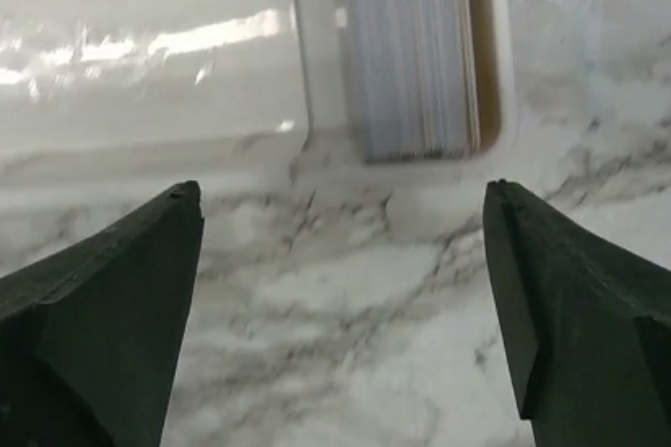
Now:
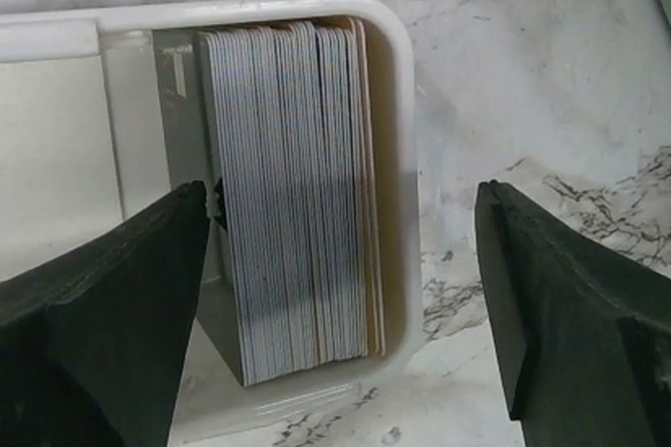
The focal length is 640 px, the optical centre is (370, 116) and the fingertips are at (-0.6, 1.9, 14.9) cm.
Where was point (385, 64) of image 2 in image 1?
out of view
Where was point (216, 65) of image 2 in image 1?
out of view
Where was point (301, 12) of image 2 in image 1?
out of view
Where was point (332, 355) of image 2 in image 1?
[437, 145]
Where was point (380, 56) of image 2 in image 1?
out of view
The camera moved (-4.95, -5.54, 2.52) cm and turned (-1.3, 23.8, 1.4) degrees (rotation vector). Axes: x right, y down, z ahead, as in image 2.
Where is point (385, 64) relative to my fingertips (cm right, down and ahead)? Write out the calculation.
Same point in image 1: out of view, so can't triangulate
Depth by eye ≈ 14.8 cm
Right of the camera = (x - centre x) · depth / focal length = (385 - 370) · 14.8 / 640 = 0.3 cm
Down from the camera = (y - centre y) · depth / focal length = (64 - 116) · 14.8 / 640 = -1.2 cm
From the fingertips = (right, down, depth) - fingertips = (0.3, -1.2, 14.8) - (-0.6, 1.9, 14.9) = (0.9, -3.1, -0.1) cm
Is that point where the fingertips would close? no
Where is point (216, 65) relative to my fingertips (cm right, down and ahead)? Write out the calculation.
Same point in image 1: out of view, so can't triangulate
Depth by eye ≈ 13.5 cm
Right of the camera = (x - centre x) · depth / focal length = (216 - 370) · 13.5 / 640 = -3.2 cm
Down from the camera = (y - centre y) · depth / focal length = (65 - 116) · 13.5 / 640 = -1.1 cm
From the fingertips = (right, down, depth) - fingertips = (-3.2, -1.1, 13.5) - (-0.6, 1.9, 14.9) = (-2.6, -3.0, -1.4) cm
Is that point where the fingertips would close? no
